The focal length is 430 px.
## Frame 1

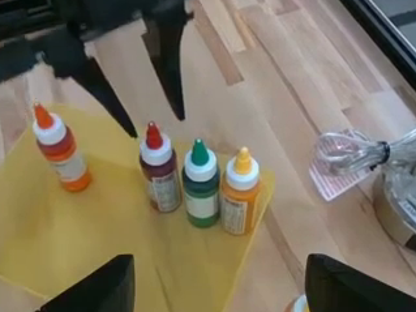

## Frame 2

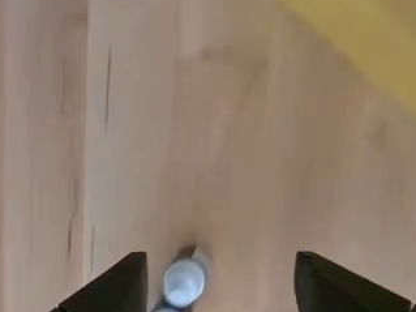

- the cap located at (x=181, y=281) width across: 18 mm
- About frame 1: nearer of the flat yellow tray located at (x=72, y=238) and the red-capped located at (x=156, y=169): the red-capped
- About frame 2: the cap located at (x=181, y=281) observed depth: 175 mm
